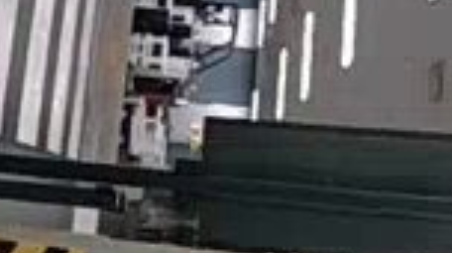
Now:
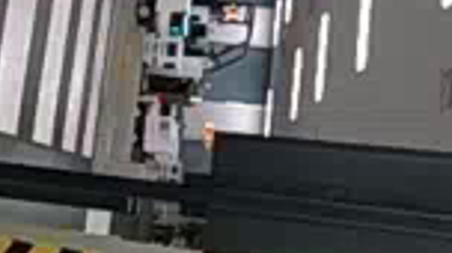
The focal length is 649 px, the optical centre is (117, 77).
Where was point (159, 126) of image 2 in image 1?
[145, 128]
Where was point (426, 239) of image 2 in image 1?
[428, 224]
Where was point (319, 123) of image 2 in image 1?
[306, 122]
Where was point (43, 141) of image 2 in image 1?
[27, 141]
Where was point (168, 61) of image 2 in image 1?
[153, 61]
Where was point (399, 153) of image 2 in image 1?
[398, 135]
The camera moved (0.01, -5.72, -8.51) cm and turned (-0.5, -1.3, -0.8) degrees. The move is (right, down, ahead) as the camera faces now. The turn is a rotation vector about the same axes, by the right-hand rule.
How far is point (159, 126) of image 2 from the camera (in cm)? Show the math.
Match in image 1: (145, 128)
Lens distortion: small
Corrected for the turn = (145, 128) rotated by (0.5, 1.3, 0.8) degrees = (159, 123)
Shift in y = 123 - 126 = -3 px, too small to triangulate
Estimated depth ≈ 955.2 cm
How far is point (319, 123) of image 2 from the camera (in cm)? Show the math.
Match in image 1: (306, 122)
Lens distortion: small
Corrected for the turn = (306, 122) rotated by (0.5, 1.3, 0.8) degrees = (321, 119)
Shift in y = 119 - 123 = -4 px, too small to triangulate
Estimated depth ≈ 879.8 cm
